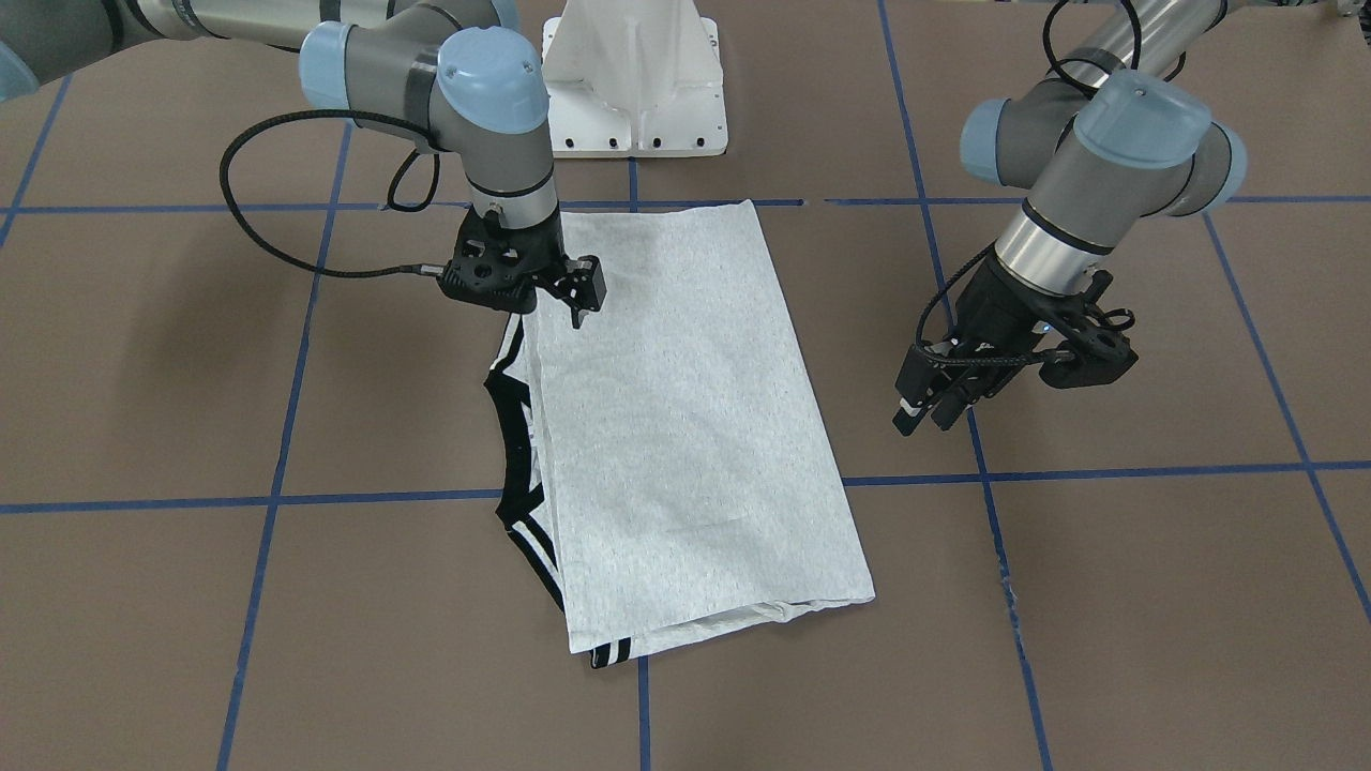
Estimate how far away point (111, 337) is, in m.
0.881
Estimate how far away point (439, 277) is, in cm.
63.6
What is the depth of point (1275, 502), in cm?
86.0
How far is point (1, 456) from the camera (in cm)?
81.7
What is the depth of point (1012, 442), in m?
0.881
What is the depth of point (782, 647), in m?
0.774
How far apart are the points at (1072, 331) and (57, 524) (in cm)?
100.3
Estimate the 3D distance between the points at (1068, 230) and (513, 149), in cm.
41.8
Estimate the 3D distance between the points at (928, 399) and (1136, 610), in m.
0.391
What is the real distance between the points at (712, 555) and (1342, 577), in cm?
70.5
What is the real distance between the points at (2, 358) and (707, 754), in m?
0.919
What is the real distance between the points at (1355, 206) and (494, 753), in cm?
135.2
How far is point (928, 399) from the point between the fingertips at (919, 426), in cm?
6.2
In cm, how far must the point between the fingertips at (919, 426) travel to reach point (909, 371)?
9.4
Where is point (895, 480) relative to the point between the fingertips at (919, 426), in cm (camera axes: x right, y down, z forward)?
1.8, 6.9, 14.6
